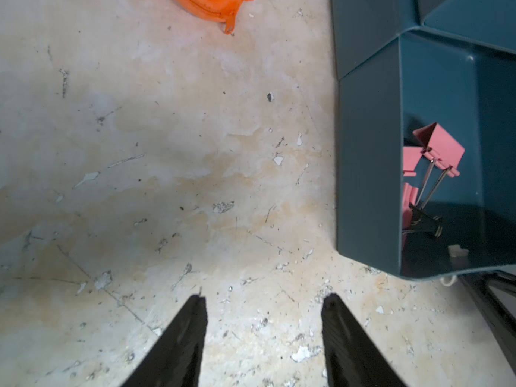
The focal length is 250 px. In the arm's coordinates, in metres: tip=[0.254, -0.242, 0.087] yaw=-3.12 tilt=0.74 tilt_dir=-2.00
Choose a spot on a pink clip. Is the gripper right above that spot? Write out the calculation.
Pink clip: at (442, 148)
Where the gripper would land: (225, 267)
Gap right in the image ~ 0.181 m
Gap up in the image ~ 0.084 m
Image right, in the arm's axes = (cos(yaw), sin(yaw)) = (cos(-3.12), sin(-3.12)) = (-1.000, -0.022)
Image up, in the arm's axes = (-sin(yaw), cos(yaw)) = (0.022, -1.000)
Move = gap right * image right + gap up * image up = 0.181 * (-1.000, -0.022) + 0.084 * (0.022, -1.000) = (-0.179, -0.088) m
Goal = tip + move = (0.254, -0.242) + (-0.179, -0.088) = (0.075, -0.330) m
Length of the move = sqrt((-0.179)**2 + (-0.088)**2) = 0.199 m
Lined up (within 0.02 m)? 0.199 >= 0.02, so no
